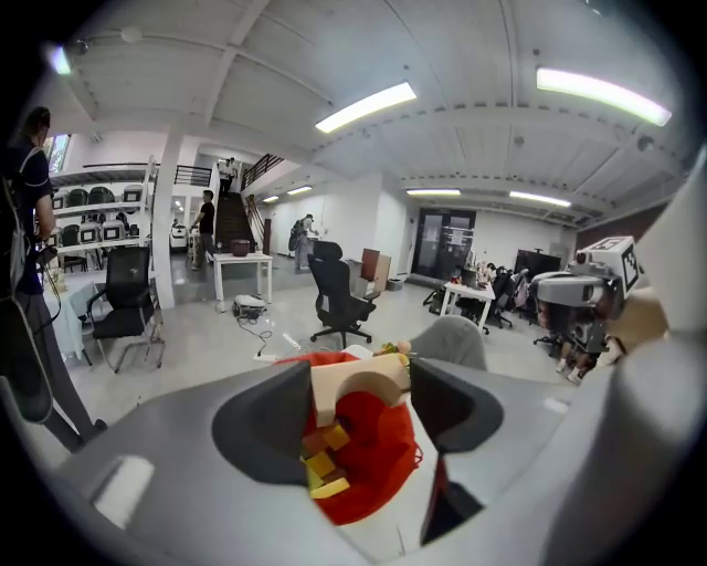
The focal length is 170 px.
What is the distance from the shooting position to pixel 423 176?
338.6 cm

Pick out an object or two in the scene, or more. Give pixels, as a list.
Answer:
- arch block (337, 385)

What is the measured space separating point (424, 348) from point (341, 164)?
3948mm

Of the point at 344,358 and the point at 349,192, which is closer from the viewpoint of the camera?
the point at 344,358

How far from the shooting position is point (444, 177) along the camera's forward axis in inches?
125.79

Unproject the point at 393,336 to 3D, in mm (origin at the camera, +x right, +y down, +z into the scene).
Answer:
(480, 751, 2119)

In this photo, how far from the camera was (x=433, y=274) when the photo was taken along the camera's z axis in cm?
495.7

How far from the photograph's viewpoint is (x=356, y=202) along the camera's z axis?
3856mm

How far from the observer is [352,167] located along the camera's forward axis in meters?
3.449

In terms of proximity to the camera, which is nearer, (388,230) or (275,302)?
(275,302)

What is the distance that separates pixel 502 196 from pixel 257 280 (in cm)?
563.2

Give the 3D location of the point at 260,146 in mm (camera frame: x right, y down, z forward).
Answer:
(-1691, -2324, 2174)

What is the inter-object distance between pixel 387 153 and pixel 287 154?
1.882 metres

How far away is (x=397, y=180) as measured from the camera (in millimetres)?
3851

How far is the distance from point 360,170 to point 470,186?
2535mm

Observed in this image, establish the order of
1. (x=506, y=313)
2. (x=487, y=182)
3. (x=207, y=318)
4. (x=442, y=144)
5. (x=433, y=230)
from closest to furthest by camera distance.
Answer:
(x=207, y=318) < (x=442, y=144) < (x=487, y=182) < (x=506, y=313) < (x=433, y=230)

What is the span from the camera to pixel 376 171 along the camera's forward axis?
3435 millimetres

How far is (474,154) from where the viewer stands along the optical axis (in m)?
2.018
